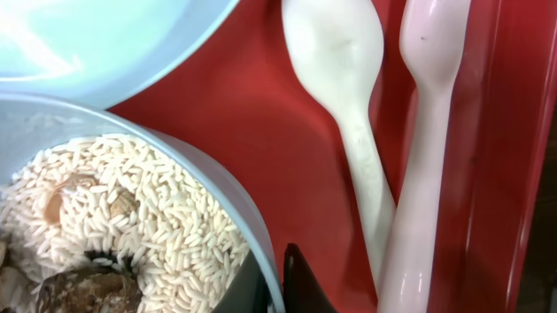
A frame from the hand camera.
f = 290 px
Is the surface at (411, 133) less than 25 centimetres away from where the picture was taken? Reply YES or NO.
YES

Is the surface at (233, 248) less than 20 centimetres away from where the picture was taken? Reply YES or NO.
YES

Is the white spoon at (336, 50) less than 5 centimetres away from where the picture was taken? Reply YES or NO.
NO

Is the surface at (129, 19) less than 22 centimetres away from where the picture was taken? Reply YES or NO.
YES

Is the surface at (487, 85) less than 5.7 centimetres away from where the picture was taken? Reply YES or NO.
NO

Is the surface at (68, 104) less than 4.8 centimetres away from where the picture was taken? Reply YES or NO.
NO

